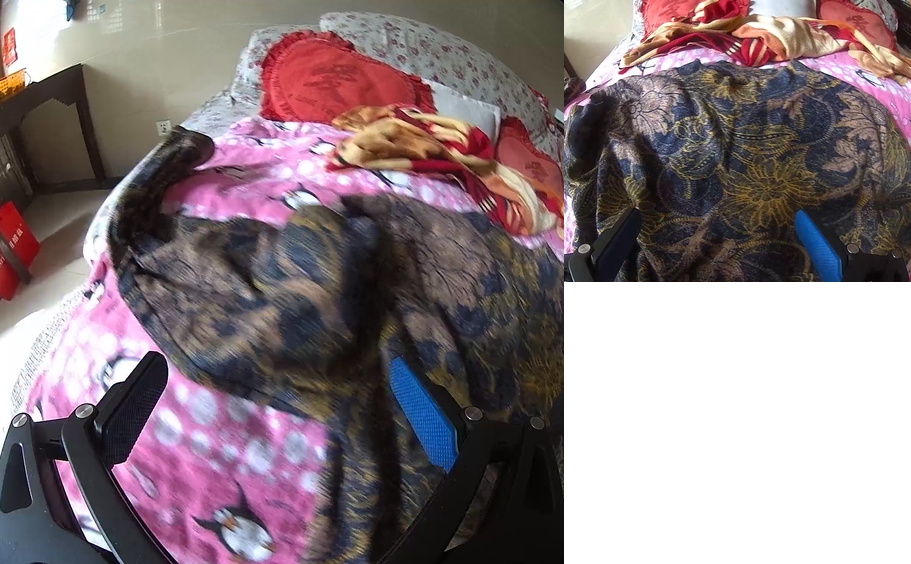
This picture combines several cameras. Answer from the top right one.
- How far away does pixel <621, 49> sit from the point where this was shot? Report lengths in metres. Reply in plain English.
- The depth is 0.595 m.
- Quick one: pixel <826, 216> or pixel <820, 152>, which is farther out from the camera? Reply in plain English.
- Pixel <820, 152> is more distant.
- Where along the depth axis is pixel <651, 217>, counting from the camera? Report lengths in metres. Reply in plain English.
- 0.165 m.
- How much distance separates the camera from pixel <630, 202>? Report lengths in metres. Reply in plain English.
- It's about 0.176 m away.
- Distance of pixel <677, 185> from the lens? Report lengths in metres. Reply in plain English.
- 0.188 m from the camera.
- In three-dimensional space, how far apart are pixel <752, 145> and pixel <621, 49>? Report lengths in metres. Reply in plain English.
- Somewhere around 0.760 m.
